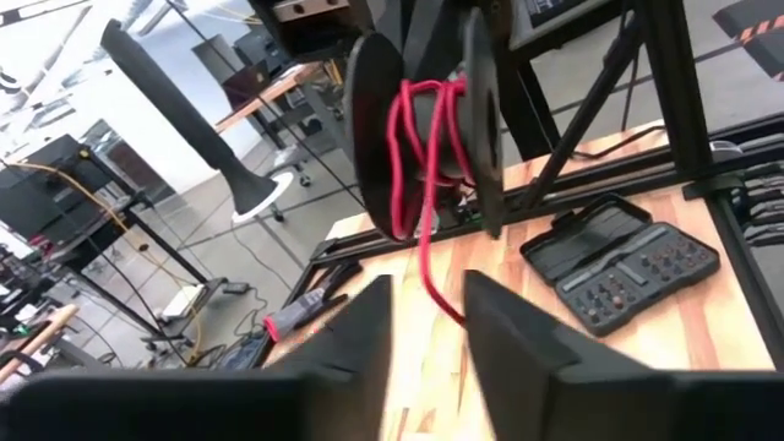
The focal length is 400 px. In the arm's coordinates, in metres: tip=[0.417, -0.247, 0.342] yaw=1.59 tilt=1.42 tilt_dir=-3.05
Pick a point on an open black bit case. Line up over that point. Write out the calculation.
Open black bit case: pixel (619, 262)
Going straight down, the gripper lands: below the image
Gap right in the image: about 0.132 m
Gap up in the image: about 0.304 m
Image right, in the arm's axes = (cos(yaw), sin(yaw)) = (cos(1.59), sin(1.59)) = (-0.019, 1.000)
Image up, in the arm's axes = (-sin(yaw), cos(yaw)) = (-1.000, -0.019)
Move = gap right * image right + gap up * image up = 0.132 * (-0.019, 1.000) + 0.304 * (-1.000, -0.019) = (-0.307, 0.126) m
Goal = tip + move = (0.417, -0.247) + (-0.307, 0.126) = (0.110, -0.121) m
Distance to move = sqrt((-0.307)^2 + 0.126^2) = 0.332 m
Lined up already (within 0.02 m)? 0.332 >= 0.02, so no
